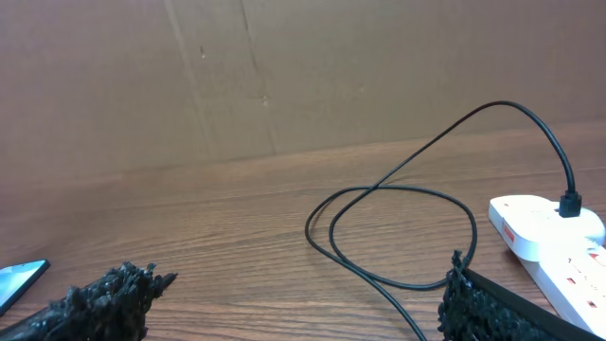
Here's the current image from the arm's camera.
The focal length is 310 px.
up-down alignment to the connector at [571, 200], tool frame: 6.2 cm down
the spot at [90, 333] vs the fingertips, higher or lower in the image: lower
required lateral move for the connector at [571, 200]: right
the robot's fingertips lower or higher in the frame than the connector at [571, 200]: lower
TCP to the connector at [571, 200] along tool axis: 15.6 cm
